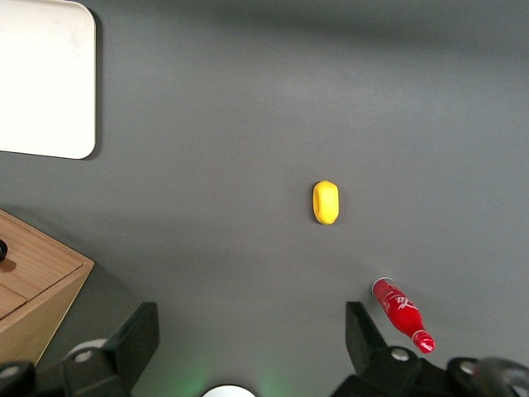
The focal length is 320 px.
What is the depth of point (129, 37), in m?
0.554
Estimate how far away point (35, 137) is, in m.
0.583
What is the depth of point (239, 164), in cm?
60.5
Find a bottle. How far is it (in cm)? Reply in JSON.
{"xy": [405, 316], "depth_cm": 53.4}
